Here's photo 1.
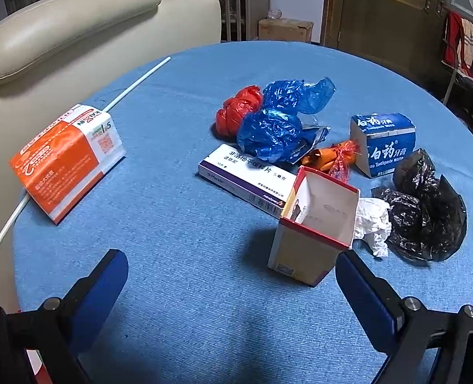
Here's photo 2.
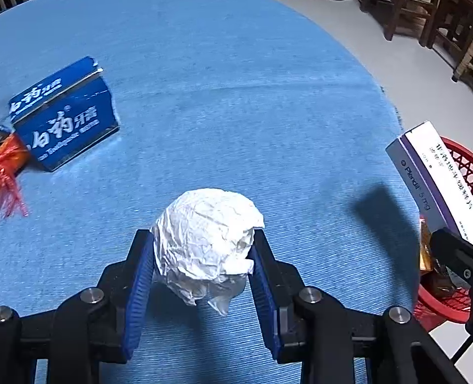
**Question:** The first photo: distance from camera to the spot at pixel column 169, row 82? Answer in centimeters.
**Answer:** 43 cm

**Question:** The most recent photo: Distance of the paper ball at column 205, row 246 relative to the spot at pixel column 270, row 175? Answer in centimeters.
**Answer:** 14 cm

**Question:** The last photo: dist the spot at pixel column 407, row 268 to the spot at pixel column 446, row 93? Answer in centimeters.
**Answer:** 158 cm

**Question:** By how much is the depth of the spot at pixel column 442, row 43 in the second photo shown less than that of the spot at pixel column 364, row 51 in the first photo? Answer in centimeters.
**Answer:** 35 cm

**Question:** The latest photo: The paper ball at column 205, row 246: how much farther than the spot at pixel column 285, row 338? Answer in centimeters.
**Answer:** 3 cm

